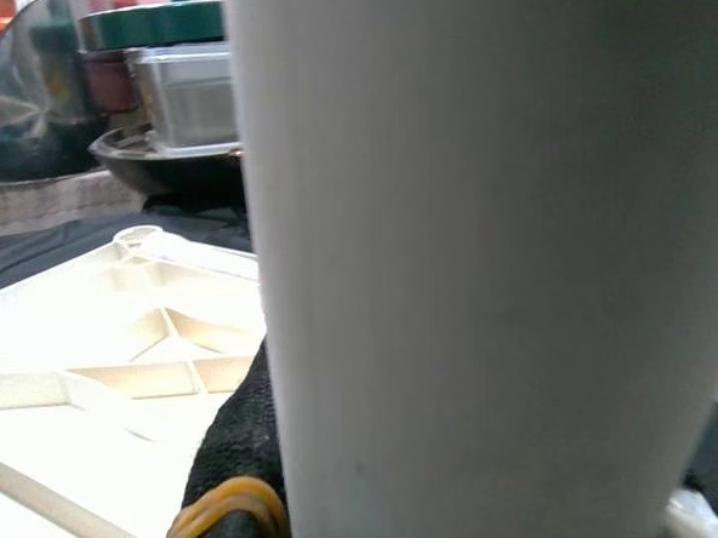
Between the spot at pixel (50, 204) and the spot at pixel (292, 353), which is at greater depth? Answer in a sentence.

The spot at pixel (50, 204) is deeper.

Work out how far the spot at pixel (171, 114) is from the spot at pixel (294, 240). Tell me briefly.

Somewhere around 0.737 m.

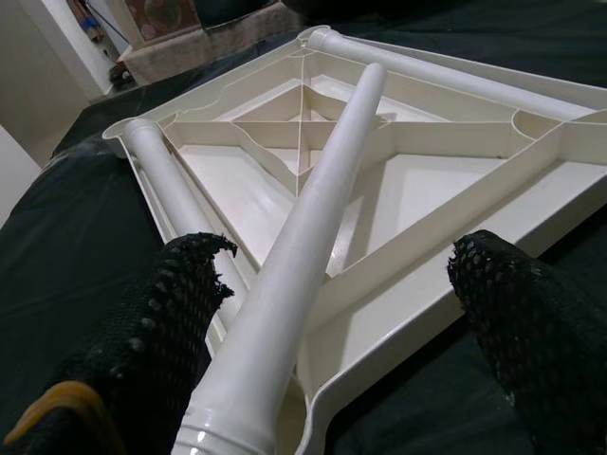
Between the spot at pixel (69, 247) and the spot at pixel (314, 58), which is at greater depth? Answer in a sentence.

The spot at pixel (314, 58) is deeper.

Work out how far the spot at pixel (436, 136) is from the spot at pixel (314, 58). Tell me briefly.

Somewhere around 0.270 m.

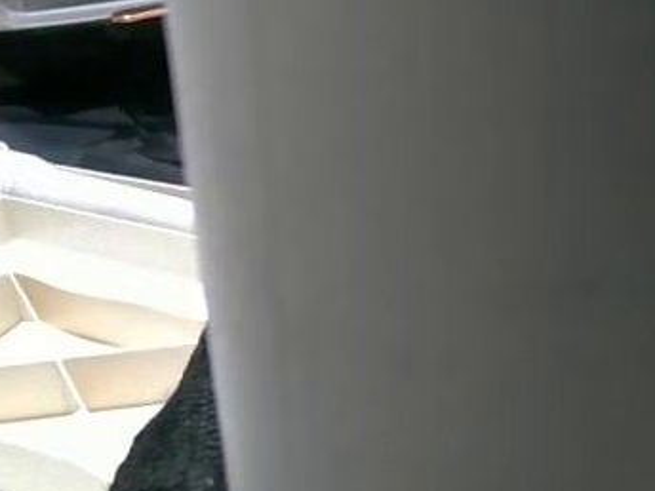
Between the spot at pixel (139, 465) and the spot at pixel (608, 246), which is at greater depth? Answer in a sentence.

The spot at pixel (139, 465) is deeper.

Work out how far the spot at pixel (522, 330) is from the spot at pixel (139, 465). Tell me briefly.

Somewhere around 0.041 m.

